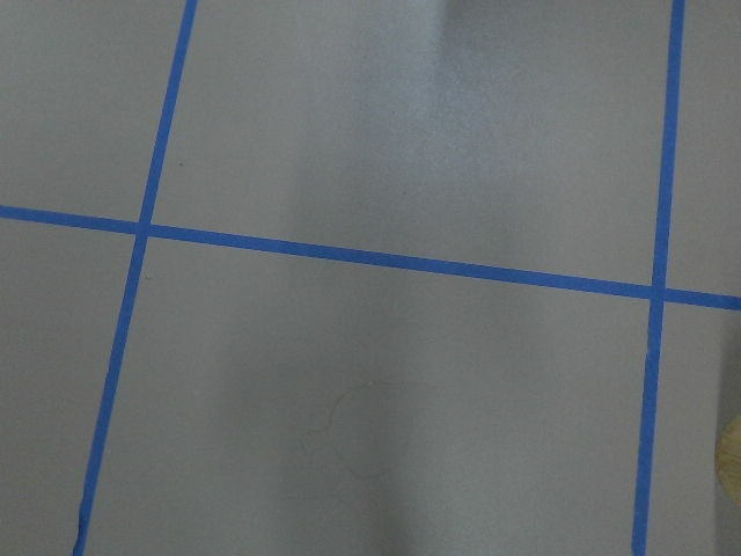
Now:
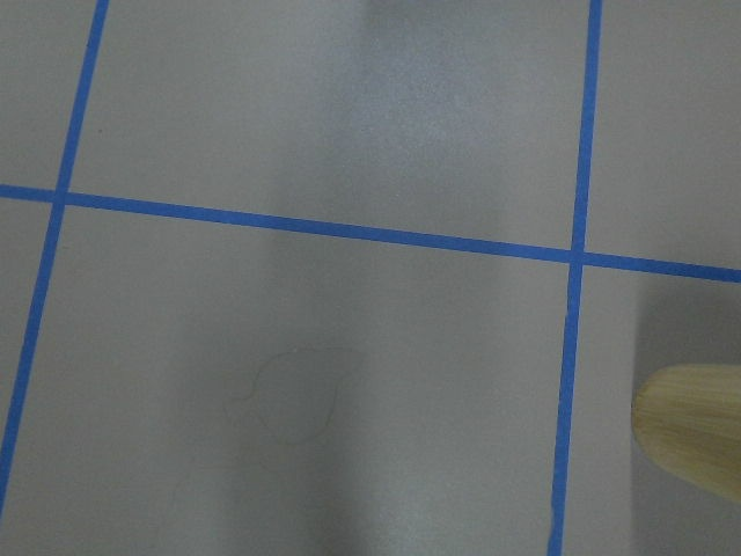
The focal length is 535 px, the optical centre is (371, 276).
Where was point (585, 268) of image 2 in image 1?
[667, 304]
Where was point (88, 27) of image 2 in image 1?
[169, 63]
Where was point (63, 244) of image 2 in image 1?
[145, 275]
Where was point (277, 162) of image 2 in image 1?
[351, 195]
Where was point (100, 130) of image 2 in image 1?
[180, 163]
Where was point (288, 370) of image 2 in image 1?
[363, 402]
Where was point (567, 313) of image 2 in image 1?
[648, 351]
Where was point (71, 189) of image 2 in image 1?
[153, 221]
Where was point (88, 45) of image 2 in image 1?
[169, 81]
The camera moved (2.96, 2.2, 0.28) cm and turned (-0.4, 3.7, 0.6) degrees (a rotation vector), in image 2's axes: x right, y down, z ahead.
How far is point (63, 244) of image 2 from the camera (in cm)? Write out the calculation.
Match in image 1: (145, 275)
Lens distortion: small
Without the rotation = (145, 275) rotated by (0.4, -3.7, -0.6) degrees = (103, 274)
Shift in x = 103 − 63 = 40 px
Pixels from centre = 103 − 371 = -268 px
Depth = (focal length × move right − pixels from centre × move ahead) / shift = (535 × 2.96 − (-268) × 0.28) / 40 = (1583.6 − (-75.04)) / 40 = 1658.64 / 40 = 41.5 cm
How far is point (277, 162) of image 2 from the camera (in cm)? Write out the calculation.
Match in image 1: (351, 195)
Lens distortion: small
Without the rotation = (351, 195) rotated by (0.4, -3.7, -0.6) degrees = (315, 191)
Shift in x = 315 − 277 = 38 px
Pixels from centre = 315 − 371 = -56 px
Depth = (focal length × move right − pixels from centre × move ahead) / shift = (535 × 2.96 − (-56) × 0.28) / 38 = (1583.6 − (-15.68)) / 38 = 1599.28 / 38 = 42.1 cm
